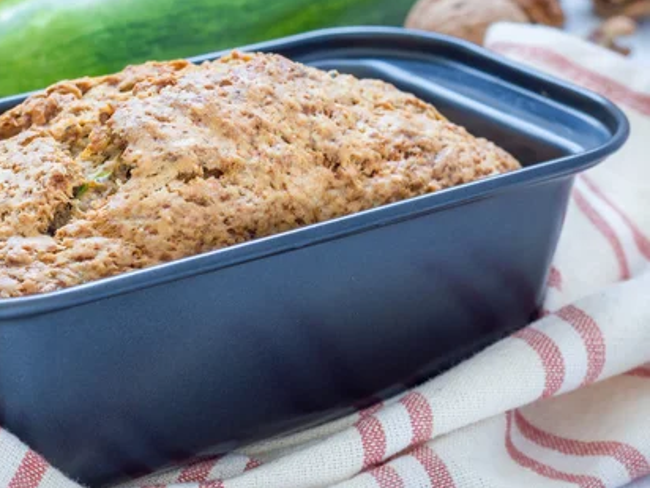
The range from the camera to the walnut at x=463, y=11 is 795 mm.
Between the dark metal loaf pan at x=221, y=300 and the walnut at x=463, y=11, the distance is 319 mm.
